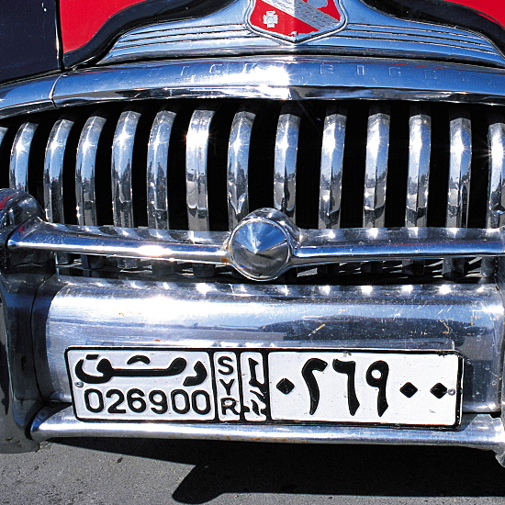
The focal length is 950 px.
The distance from the camera to the vertical grille bar at (457, 186) comes out to 1.35 meters.
The z-distance from the camera to the grille center chrome bar at (265, 243) is 1.24 meters.
The distance between the lens and the license plate at (264, 387) is 1.26 meters.
The distance from the vertical grille bar at (457, 186) to the grille center chrome bar at (265, 243) is 0.29 meters.
The image puts pixel (304, 352) at a depth of 1.25 meters.
